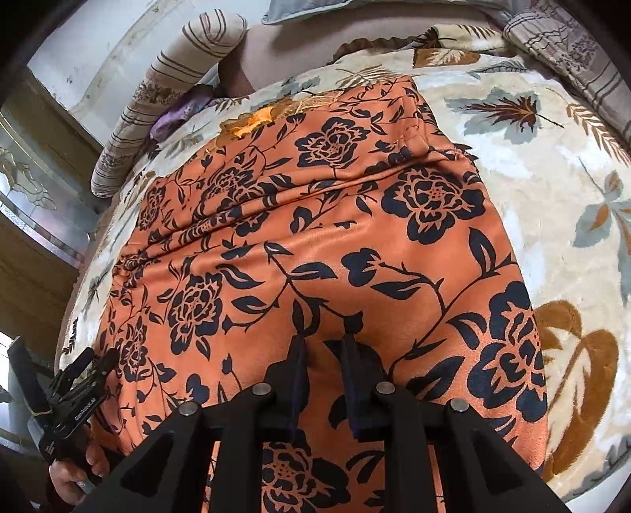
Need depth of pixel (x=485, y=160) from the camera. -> Pixel (x=485, y=160) sits about 152 mm away.
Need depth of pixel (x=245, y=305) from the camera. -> Pixel (x=245, y=305) sits about 160 mm away.
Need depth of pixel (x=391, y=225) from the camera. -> Pixel (x=391, y=225) sits about 152 mm away.
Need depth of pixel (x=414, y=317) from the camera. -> Pixel (x=414, y=317) sits about 118 mm away.
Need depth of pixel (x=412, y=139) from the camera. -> Pixel (x=412, y=139) sits about 148 mm away.
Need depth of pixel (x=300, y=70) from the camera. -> Pixel (x=300, y=70) sits about 401 mm away.
